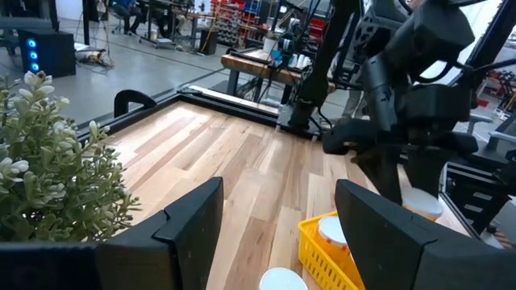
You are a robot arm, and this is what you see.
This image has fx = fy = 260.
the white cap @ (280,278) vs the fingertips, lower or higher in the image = lower
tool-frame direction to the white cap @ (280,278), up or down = down
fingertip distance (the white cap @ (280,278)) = 6.5 inches
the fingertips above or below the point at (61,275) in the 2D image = above
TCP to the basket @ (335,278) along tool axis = 4.8 inches
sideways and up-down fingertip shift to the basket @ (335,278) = right: 2.9 inches, down: 7.0 inches
